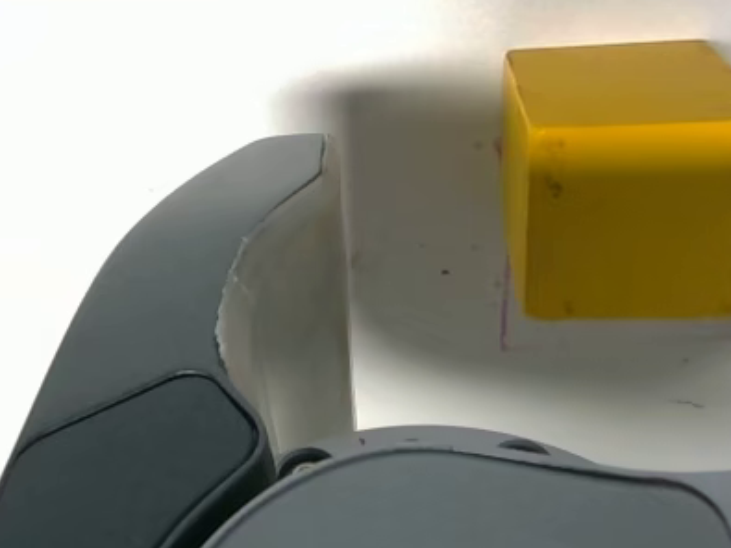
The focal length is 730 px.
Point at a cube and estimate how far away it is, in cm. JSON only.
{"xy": [643, 182], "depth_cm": 12.0}
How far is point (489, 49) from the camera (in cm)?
15.2
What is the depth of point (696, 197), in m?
0.120
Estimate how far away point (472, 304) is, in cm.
18.5
